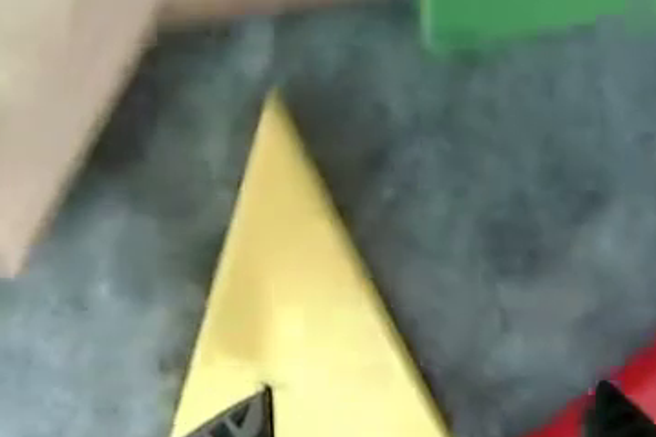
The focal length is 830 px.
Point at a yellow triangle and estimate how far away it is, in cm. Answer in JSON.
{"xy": [298, 324], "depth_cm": 12.4}
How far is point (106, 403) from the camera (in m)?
0.132
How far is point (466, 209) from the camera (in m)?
0.118
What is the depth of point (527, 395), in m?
0.136
